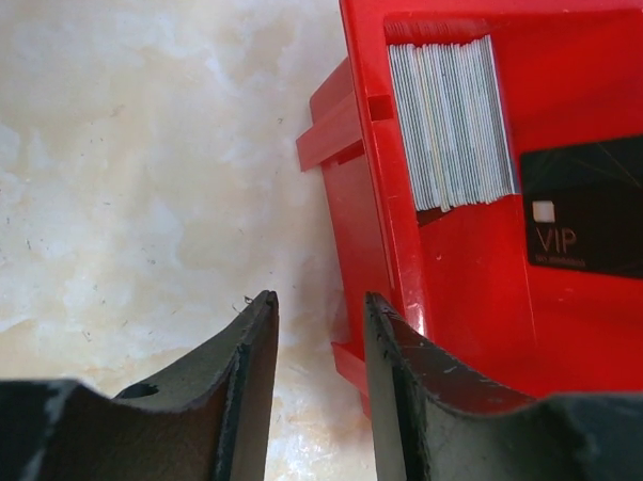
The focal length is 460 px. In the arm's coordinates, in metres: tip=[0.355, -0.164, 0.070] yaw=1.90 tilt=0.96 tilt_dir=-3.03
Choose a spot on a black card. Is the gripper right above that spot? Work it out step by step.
Black card: pixel (624, 195)
Where the gripper would land: (282, 295)
Offset right in the image ≈ 0.111 m
Offset up in the image ≈ 0.038 m
Image right, in the arm's axes = (cos(yaw), sin(yaw)) = (cos(1.90), sin(1.90)) = (-0.323, 0.946)
Image up, in the arm's axes = (-sin(yaw), cos(yaw)) = (-0.946, -0.323)
Move = offset right × image right + offset up × image up = 0.111 × (-0.323, 0.946) + 0.038 × (-0.946, -0.323) = (-0.072, 0.093) m
New position = tip + move = (0.355, -0.164) + (-0.072, 0.093) = (0.283, -0.071) m
Distance to move = √((-0.072)² + 0.093²) = 0.118 m
Lined up (within 0.02 m)? 0.118 ≥ 0.02, so no
